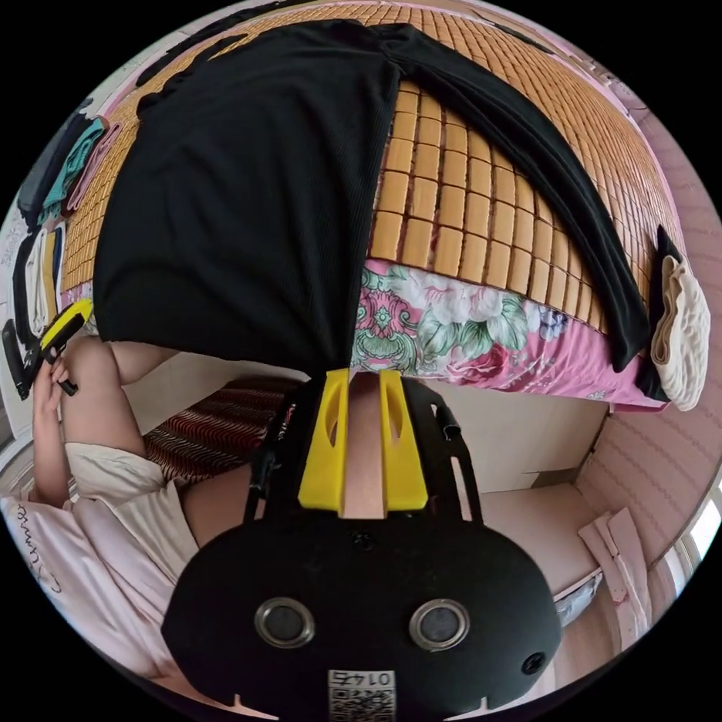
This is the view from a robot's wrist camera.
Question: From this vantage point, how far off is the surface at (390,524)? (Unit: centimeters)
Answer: Approx. 4.6cm.

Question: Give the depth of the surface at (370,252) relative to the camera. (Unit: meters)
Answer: Approx. 0.164m.

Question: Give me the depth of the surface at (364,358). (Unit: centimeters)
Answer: Approx. 19.3cm.

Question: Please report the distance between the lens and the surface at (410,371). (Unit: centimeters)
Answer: Approx. 19.4cm.

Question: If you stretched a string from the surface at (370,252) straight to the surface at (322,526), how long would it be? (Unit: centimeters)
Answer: Approx. 17.7cm.

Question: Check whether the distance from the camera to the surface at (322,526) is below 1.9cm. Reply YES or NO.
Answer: NO.

